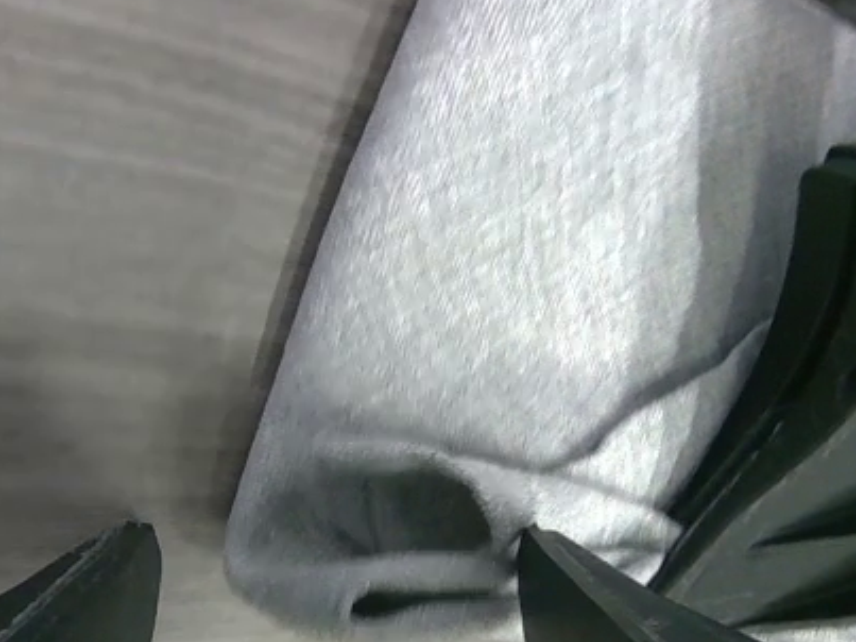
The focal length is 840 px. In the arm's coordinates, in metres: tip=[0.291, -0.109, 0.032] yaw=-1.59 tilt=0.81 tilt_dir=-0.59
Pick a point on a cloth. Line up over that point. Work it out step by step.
Cloth: at (544, 283)
Going straight down, the gripper lands at: (300, 527)
Offset right in the picture ≈ 0.062 m
Offset up in the picture ≈ 0.046 m
Picture right, in the arm's axes = (cos(yaw), sin(yaw)) = (cos(-1.59), sin(-1.59)) = (-0.019, -1.000)
Picture up, in the arm's axes = (-sin(yaw), cos(yaw)) = (1.000, -0.019)
Move = offset right × picture right + offset up × picture up = 0.062 × (-0.019, -1.000) + 0.046 × (1.000, -0.019) = (0.045, -0.063) m
New position = tip + move = (0.291, -0.109) + (0.045, -0.063) = (0.336, -0.172) m
Length of the move = √(0.045² + (-0.063)²) = 0.077 m
Lined up already (within 0.02 m)? 0.077 ≥ 0.02, so no
